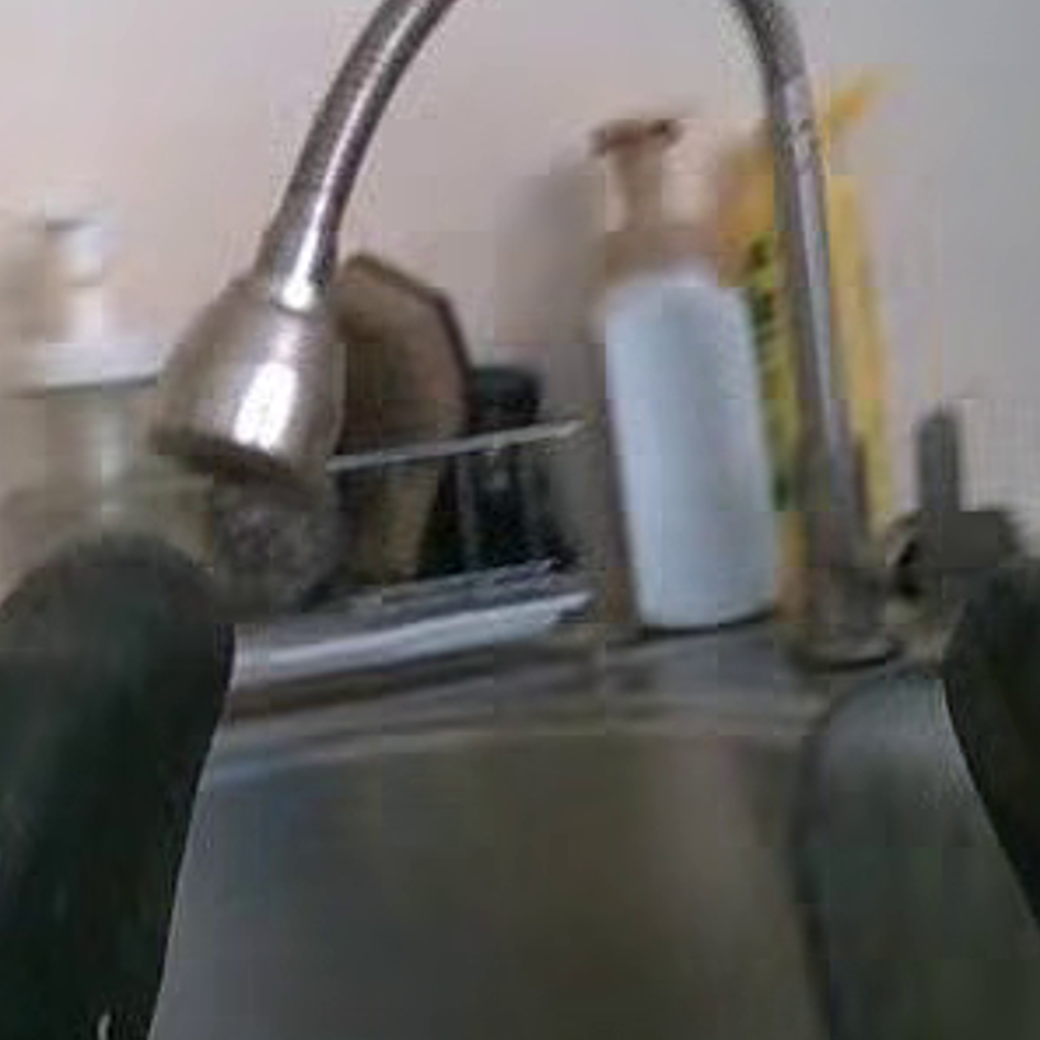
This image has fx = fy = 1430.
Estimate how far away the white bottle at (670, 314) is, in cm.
54.8
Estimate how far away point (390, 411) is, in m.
0.506
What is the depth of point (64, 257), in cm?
50.6
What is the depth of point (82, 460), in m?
0.506
